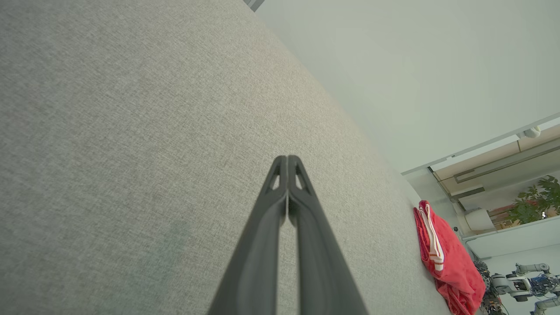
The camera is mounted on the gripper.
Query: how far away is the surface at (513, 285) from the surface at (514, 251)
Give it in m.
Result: 0.75 m
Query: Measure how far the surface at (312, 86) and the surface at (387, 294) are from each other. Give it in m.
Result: 0.34 m
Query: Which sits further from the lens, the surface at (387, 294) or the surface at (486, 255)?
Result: The surface at (486, 255)
